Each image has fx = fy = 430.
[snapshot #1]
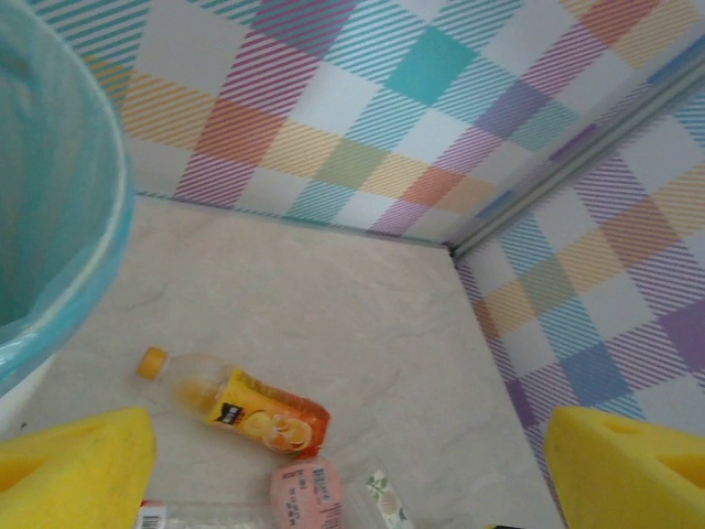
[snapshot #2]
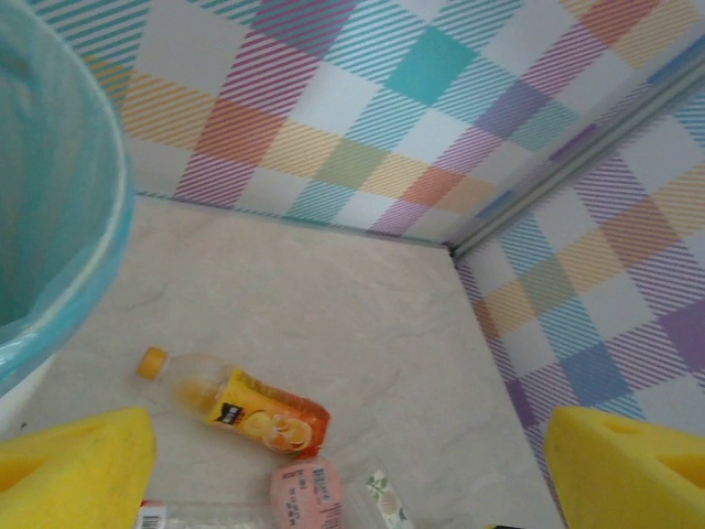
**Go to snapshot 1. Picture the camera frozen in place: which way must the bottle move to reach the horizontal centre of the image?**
right

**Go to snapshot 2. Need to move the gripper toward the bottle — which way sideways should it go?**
left

